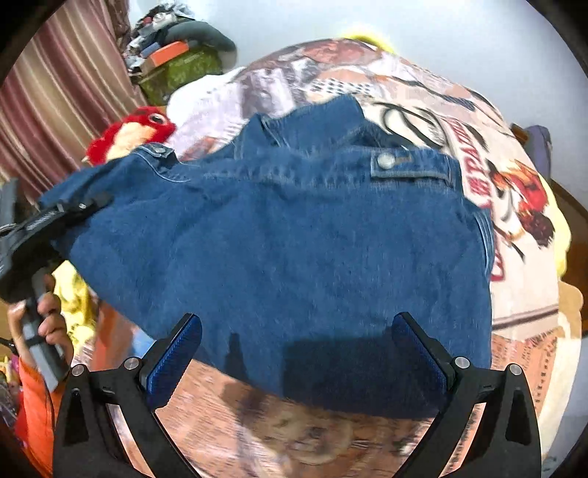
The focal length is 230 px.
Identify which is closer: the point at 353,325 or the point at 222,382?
the point at 353,325

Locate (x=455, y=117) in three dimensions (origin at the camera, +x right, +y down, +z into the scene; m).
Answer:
(0.288, -0.235, 0.280)

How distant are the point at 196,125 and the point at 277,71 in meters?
0.227

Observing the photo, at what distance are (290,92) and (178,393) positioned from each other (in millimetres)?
539

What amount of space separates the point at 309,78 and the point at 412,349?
51.1 cm

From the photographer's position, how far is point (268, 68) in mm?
418

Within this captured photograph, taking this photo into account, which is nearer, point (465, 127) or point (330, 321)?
point (330, 321)

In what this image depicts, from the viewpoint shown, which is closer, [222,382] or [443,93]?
[222,382]

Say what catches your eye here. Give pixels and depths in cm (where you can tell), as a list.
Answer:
- denim jacket (286, 239)
- printed bedspread (514, 228)
- red plush toy (128, 132): 41.1 cm

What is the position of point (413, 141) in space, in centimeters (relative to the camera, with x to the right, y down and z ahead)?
(13.9, -12.6, 22.0)

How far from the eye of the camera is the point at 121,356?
21.6 centimetres

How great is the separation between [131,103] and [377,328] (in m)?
1.884

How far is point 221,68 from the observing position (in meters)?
1.213

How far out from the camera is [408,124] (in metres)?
0.232

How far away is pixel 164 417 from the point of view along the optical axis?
0.156 metres

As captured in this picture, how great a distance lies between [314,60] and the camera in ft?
1.308

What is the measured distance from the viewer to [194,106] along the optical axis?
18.16 inches

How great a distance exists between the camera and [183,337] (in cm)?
8.6
